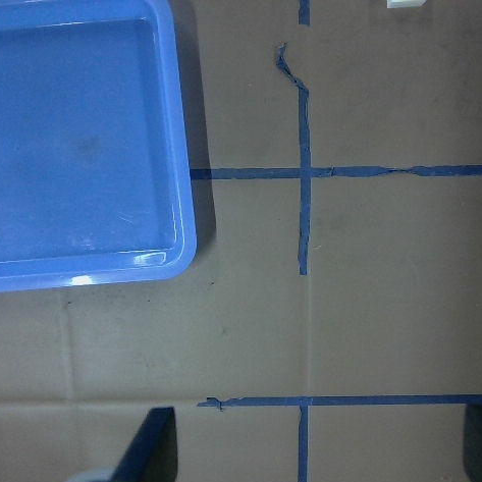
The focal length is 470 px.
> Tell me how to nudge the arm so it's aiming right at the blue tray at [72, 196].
Left by 21.8 centimeters, up by 7.7 centimeters
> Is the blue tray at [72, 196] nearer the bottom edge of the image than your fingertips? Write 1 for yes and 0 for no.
0
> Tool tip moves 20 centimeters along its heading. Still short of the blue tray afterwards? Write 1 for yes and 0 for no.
1
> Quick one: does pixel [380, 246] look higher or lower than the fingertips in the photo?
Higher
